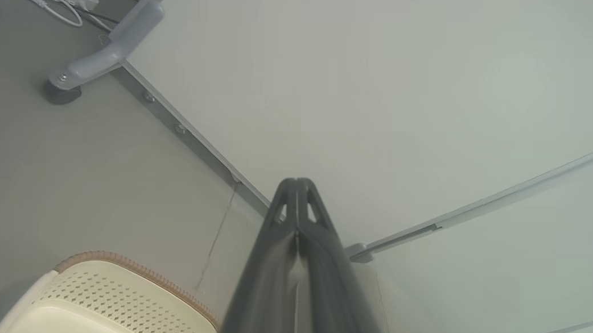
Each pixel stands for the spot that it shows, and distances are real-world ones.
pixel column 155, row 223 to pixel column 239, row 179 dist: 33cm
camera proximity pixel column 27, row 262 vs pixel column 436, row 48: pixel column 27, row 262
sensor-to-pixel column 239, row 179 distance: 90cm
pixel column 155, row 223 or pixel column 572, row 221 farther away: pixel column 572, row 221
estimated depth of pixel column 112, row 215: 53cm
